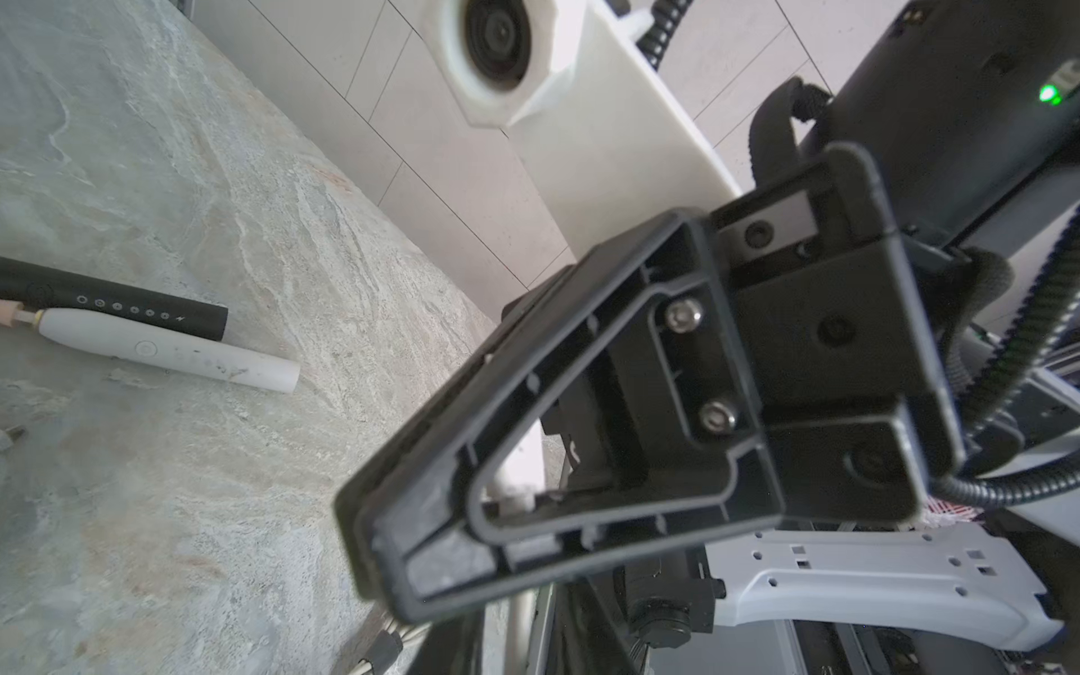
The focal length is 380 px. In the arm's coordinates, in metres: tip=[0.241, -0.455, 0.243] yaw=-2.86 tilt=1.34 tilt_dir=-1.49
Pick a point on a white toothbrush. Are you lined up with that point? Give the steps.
White toothbrush: at (88, 331)
Spot straight below the gripper: below the image
Error right in the image ~ -0.172 m
Error up in the image ~ 0.135 m
Image right, in the arm's axes = (cos(yaw), sin(yaw)) = (cos(-2.86), sin(-2.86)) = (-0.961, -0.278)
Image up, in the arm's axes = (-sin(yaw), cos(yaw)) = (0.278, -0.961)
Move = error right * image right + error up * image up = -0.172 * (-0.961, -0.278) + 0.135 * (0.278, -0.961) = (0.203, -0.082) m
Target = tip + move = (0.241, -0.455) + (0.203, -0.082) = (0.444, -0.537) m
Distance to move = sqrt(0.203**2 + (-0.082)**2) = 0.219 m
Lined up (within 0.02 m)? 0.219 >= 0.02, so no
